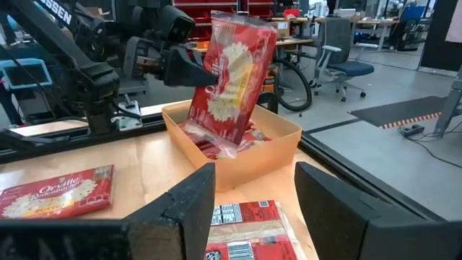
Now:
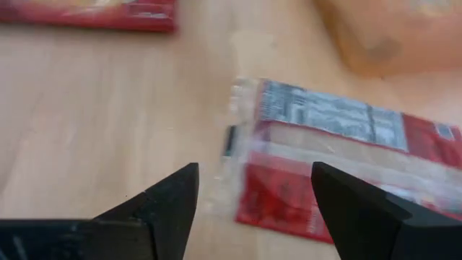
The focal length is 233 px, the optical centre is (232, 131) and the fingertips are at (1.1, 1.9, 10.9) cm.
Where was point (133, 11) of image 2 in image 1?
[82, 203]
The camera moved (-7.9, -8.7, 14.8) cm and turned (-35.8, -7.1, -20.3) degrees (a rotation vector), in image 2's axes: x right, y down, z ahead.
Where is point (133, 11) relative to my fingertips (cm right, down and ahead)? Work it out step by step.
Match in image 1: (82, 203)
Lens distortion: small, but the point shifts too little to triangulate reliably
Estimated depth ≈ 17.9 cm
Right of the camera = (x - centre x) × depth / focal length = (133 - 232) × 17.9 / 233 = -7.6 cm
Down from the camera = (y - centre y) × depth / focal length = (11 - 131) × 17.9 / 233 = -9.2 cm
Offset = (right, down, depth) - fingertips = (-7.6, -9.2, 17.9) - (1.1, 1.9, 10.9) = (-8.7, -11.1, 7.0) cm
If I closed now, would that point be between the fingertips? no
